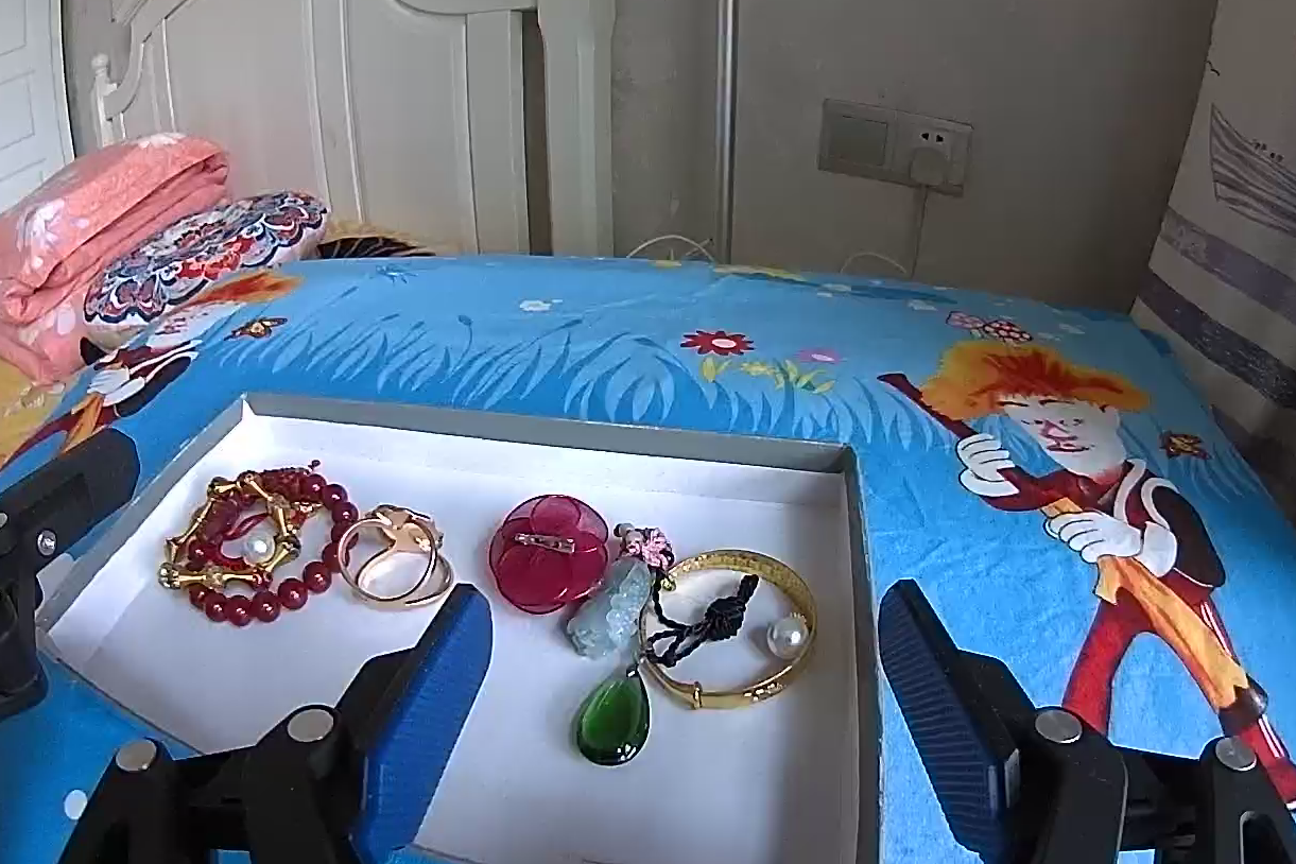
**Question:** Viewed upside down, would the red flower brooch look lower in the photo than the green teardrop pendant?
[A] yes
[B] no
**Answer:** [A]

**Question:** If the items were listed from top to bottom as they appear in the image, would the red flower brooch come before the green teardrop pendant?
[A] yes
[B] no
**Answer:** [A]

